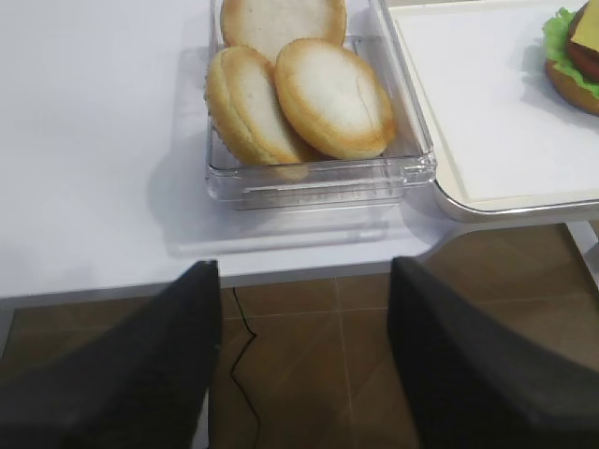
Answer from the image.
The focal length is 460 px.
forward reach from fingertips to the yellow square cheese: 249 millimeters
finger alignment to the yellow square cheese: 207 millimeters to the right and 60 millimeters up
